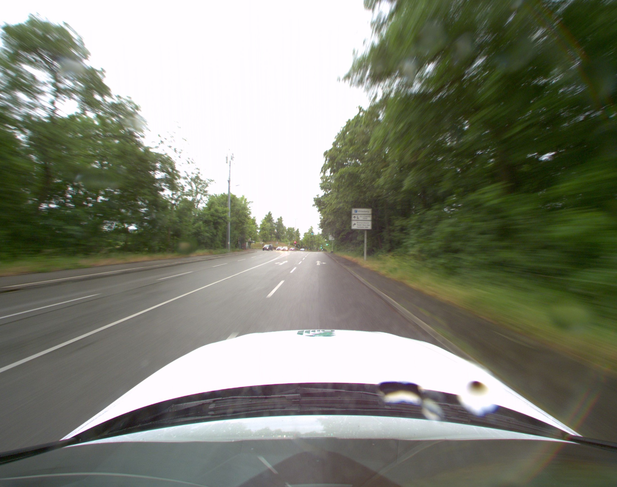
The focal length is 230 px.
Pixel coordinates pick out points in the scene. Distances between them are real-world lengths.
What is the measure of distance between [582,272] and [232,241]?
47.0 m

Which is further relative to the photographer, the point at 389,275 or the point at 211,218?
the point at 211,218

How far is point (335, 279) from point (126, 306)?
7035 millimetres

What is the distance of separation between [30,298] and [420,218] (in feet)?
48.2

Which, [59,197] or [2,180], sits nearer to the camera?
[2,180]

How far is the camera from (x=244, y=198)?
6061 centimetres

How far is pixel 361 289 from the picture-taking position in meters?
7.67

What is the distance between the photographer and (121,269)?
528 inches

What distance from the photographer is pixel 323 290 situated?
25.0ft

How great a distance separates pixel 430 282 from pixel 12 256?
19.8 metres

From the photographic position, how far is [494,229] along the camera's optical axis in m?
5.92

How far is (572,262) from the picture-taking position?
4272mm

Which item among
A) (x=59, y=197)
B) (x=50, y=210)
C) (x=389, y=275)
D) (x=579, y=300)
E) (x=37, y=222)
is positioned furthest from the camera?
(x=59, y=197)

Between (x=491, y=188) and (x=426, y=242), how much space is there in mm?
5476

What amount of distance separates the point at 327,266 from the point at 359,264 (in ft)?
7.31

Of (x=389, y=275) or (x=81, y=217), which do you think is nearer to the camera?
(x=389, y=275)

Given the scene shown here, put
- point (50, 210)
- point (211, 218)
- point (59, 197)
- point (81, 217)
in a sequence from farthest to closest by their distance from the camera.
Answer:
point (211, 218), point (59, 197), point (50, 210), point (81, 217)

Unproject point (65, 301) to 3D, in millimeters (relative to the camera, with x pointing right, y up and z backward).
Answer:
(-6706, -1602, -6268)

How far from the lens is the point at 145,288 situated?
8108 millimetres

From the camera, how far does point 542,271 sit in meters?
4.78

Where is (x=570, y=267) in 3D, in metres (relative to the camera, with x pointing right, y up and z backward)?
(4.57, -0.45, -4.09)

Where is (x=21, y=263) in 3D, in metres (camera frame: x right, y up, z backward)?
(-16.16, -1.18, -12.82)

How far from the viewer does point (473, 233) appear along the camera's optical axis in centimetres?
624
